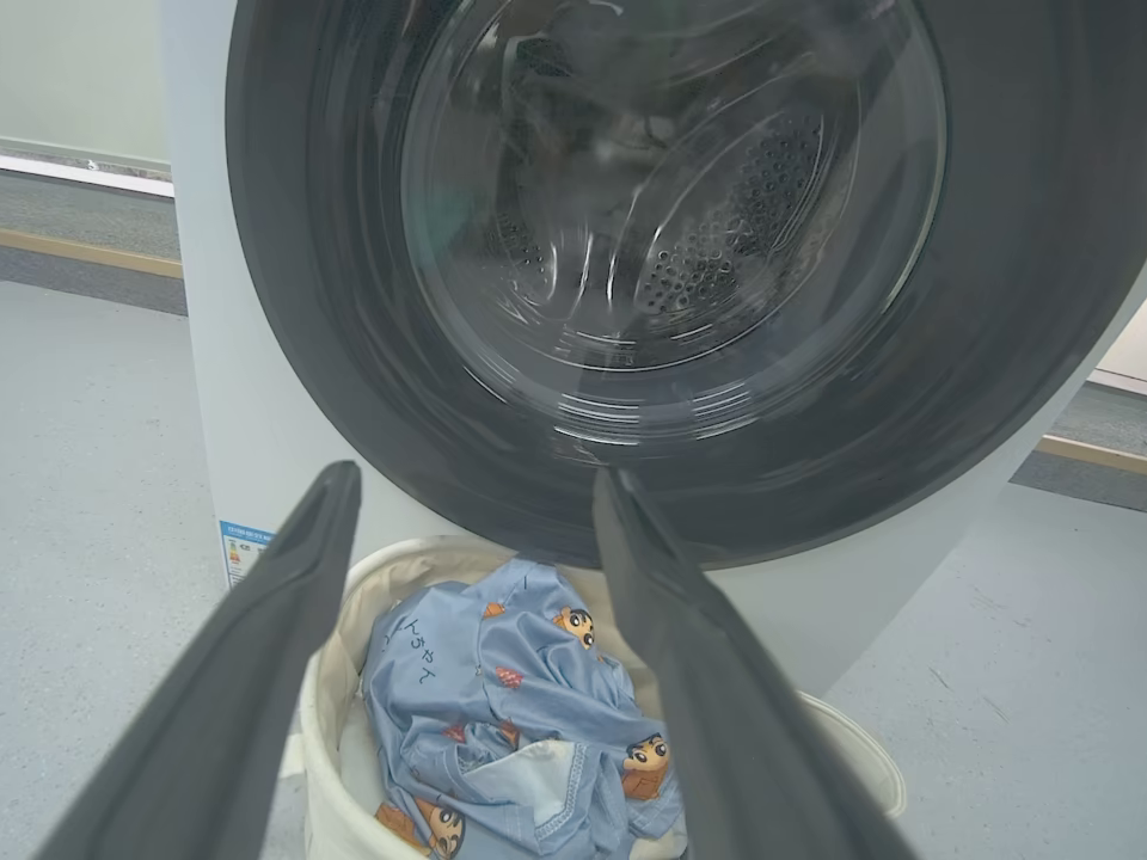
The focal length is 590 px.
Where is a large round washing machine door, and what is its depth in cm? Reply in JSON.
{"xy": [305, 300], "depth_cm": 37.7}
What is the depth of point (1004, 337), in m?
0.311
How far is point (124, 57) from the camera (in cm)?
113.1
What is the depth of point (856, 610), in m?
0.491
